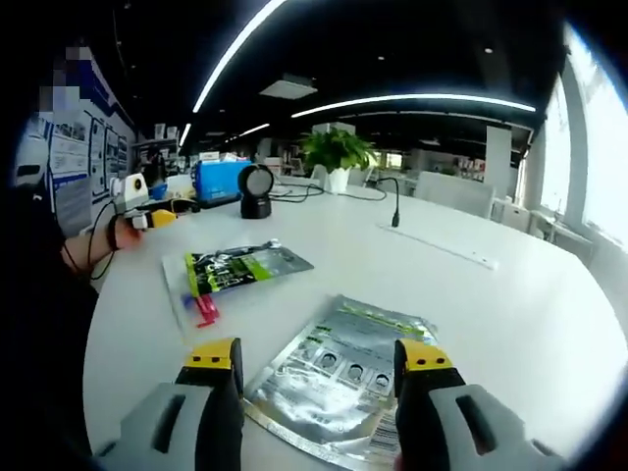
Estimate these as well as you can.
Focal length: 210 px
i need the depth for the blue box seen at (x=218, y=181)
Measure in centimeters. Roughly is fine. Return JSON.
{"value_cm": 69}
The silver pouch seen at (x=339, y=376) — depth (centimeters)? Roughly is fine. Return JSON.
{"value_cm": 13}
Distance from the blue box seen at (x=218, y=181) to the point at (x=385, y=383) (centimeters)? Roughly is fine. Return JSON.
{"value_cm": 81}
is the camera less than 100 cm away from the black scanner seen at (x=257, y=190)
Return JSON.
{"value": true}
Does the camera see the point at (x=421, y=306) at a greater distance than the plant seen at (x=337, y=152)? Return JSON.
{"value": false}
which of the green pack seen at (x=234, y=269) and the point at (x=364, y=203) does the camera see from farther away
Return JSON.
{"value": "point at (x=364, y=203)"}
